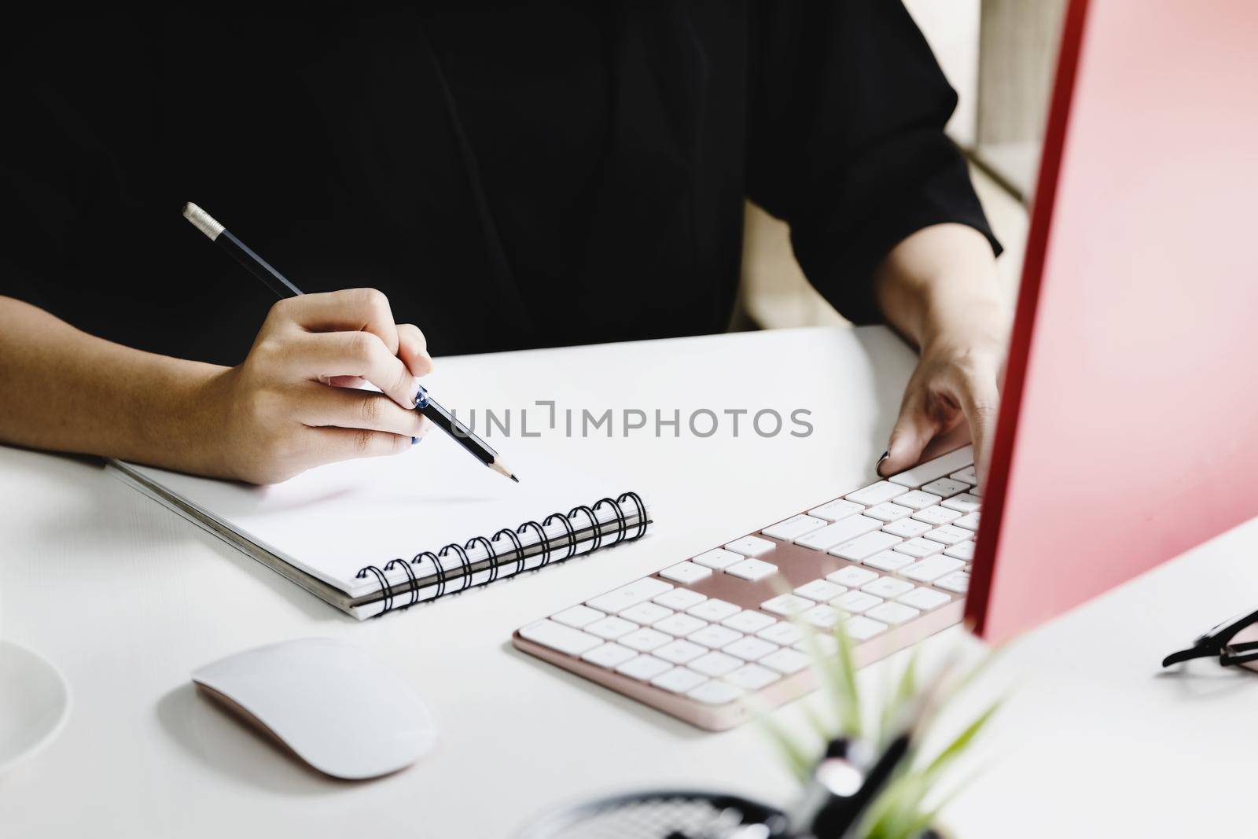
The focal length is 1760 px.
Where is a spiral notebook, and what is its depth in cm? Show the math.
Pixel: (404, 524)
Endpoints: (113, 467), (649, 524)
Size in the image = √((649 − 113)² + (524 − 467)²) = 539 px
True size ≈ 24.8 cm
Distance = focal length × true size / size in the image = 1760 × 24.8 / 539 = 81.0 cm
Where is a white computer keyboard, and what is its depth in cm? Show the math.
Pixel: (777, 594)
Endpoints: (542, 658), (976, 526)
Size in the image = √((976 − 542)² + (658 − 526)²) = 454 px
True size ≈ 18.8 cm
Distance = focal length × true size / size in the image = 1760 × 18.8 / 454 = 72.9 cm
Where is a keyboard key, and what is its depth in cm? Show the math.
Pixel: (838, 532)
Endpoints: (796, 543), (880, 521)
Size in the image = √((880 − 796)² + (543 − 521)²) = 87 px
True size ≈ 3.8 cm
Distance = focal length × true size / size in the image = 1760 × 3.8 / 87 = 76.9 cm
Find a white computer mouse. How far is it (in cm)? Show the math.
Pixel: (326, 706)
Endpoints: (205, 666), (432, 744)
Size in the image = √((432 − 205)² + (744 − 666)²) = 240 px
True size ≈ 9.0 cm
Distance = focal length × true size / size in the image = 1760 × 9.0 / 240 = 66.0 cm
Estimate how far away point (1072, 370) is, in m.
0.565
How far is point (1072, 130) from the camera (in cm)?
52.9
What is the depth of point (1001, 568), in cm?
56.9
